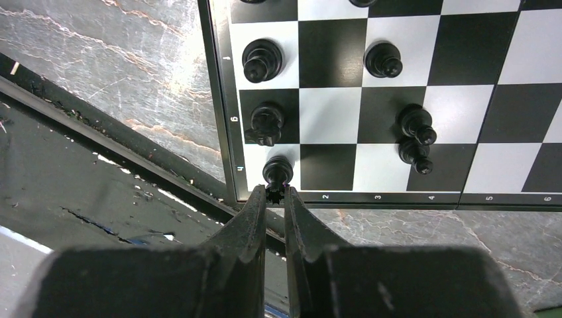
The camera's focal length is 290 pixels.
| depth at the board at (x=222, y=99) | 15.4 cm |
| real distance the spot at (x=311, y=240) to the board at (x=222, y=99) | 10.1 cm |
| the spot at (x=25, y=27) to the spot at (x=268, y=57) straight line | 14.5 cm |
